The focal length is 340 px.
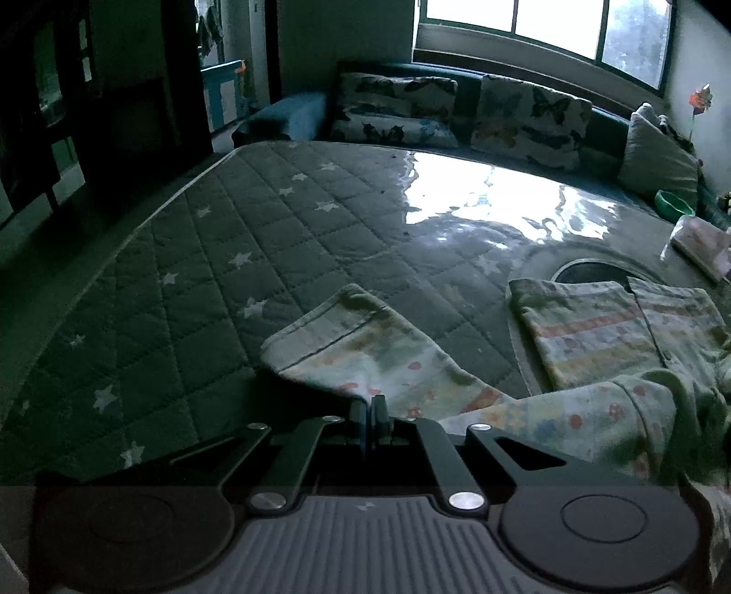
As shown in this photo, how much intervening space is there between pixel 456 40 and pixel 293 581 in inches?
102.51

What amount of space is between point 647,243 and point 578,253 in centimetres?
18.8

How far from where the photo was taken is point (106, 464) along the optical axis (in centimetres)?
16.8

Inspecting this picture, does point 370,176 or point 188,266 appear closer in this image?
point 188,266

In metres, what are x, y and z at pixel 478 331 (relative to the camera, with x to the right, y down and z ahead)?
(0.087, 0.007, 0.257)

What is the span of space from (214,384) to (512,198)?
42.5 cm

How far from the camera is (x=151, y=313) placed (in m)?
0.260

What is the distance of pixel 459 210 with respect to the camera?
38.1cm

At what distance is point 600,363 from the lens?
236mm

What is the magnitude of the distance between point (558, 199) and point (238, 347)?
47.5 centimetres

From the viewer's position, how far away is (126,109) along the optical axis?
167.5cm

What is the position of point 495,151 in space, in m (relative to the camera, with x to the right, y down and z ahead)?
(0.624, -0.838, 1.437)

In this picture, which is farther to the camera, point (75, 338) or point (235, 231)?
point (235, 231)

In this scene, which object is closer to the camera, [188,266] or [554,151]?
[188,266]

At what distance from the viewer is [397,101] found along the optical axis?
140.6 cm

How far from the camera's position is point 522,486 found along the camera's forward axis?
6.1cm

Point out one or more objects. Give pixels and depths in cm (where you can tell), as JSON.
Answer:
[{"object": "striped panel", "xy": [589, 333], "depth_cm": 25.8}, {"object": "printed garment", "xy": [366, 352], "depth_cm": 21.4}, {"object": "bright window", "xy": [540, 27]}, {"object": "green bowl", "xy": [674, 205]}, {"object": "quilted star-print mat", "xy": [256, 236], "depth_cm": 33.5}]

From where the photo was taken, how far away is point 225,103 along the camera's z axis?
100.55 inches
